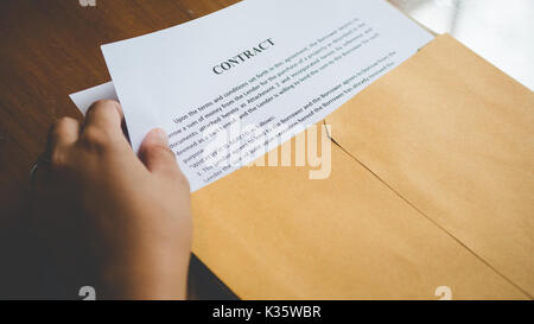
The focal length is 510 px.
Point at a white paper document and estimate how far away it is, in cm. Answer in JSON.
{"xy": [94, 96], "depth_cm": 37.0}
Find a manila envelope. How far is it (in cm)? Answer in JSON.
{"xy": [389, 195], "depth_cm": 32.8}
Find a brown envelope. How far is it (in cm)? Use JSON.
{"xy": [331, 239], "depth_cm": 31.3}
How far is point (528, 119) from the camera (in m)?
0.36
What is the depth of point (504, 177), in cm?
33.5
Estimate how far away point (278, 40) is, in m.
0.41
